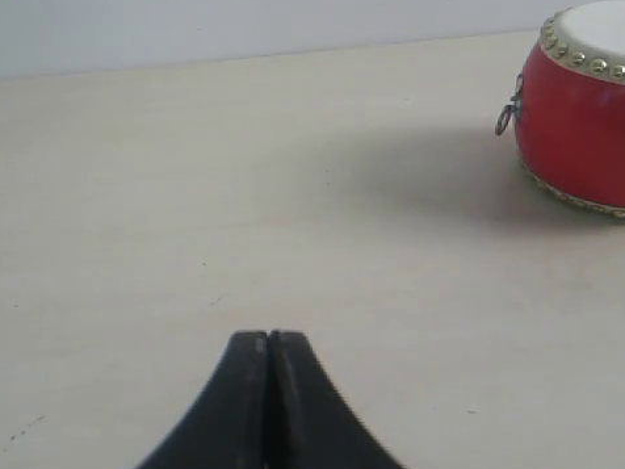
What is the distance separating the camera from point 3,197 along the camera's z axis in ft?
1.57

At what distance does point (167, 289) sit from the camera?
393 mm

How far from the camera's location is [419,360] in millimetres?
347

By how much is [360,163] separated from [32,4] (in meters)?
0.37

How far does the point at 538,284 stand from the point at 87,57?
49.2cm

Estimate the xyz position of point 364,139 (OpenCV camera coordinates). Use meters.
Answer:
(0.042, -0.077, 0.529)

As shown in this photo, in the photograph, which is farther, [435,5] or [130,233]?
[435,5]

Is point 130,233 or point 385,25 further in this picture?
point 385,25

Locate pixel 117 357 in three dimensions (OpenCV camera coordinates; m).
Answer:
(-0.107, 0.068, 0.352)

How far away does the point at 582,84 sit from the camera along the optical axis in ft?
1.29

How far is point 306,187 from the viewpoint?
0.48 m

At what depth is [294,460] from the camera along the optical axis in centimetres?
7.8

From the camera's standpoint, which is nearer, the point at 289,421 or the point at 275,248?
the point at 289,421

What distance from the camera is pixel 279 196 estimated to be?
1.538 feet

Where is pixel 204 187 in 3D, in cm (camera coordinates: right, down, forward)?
(-8.2, -3.6, 48.1)

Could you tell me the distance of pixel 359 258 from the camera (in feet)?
1.35

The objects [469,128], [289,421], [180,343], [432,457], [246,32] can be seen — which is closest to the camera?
[289,421]

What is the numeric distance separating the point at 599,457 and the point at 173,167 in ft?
1.13

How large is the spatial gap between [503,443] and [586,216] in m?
0.19

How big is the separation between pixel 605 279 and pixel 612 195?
0.195 ft

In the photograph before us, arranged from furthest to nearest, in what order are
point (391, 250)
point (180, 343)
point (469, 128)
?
point (469, 128) > point (391, 250) > point (180, 343)

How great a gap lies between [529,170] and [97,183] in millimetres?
317

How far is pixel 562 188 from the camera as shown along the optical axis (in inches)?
17.30
